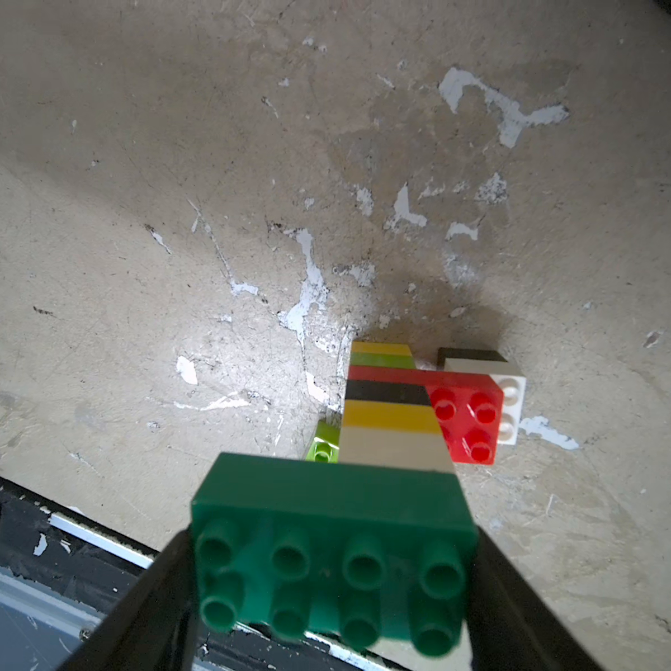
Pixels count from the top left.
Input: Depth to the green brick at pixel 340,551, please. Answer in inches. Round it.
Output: approximately 3 inches
